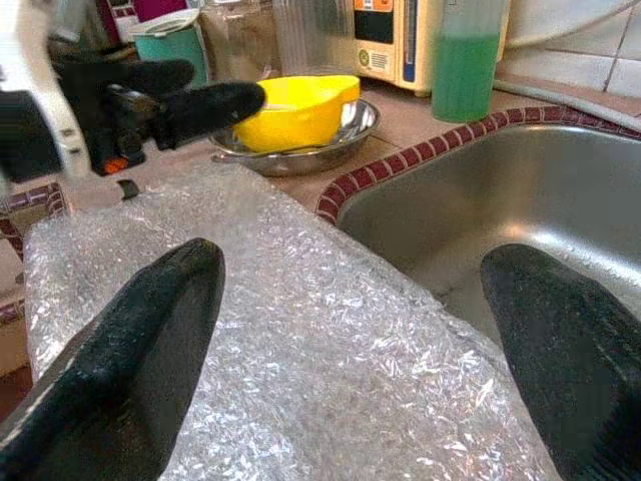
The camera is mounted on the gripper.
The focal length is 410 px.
### Say the depth of the spot at <63, 317>.
~211mm

### What is the direct line distance between the spot at <538, 149> and the shallow metal dish at <312, 161>?
~251mm

### At what distance from the camera does the spot at <52, 227> appear?
~292mm

### So how far away from us is the shallow metal dish at <312, 161> in this picture?
~336mm

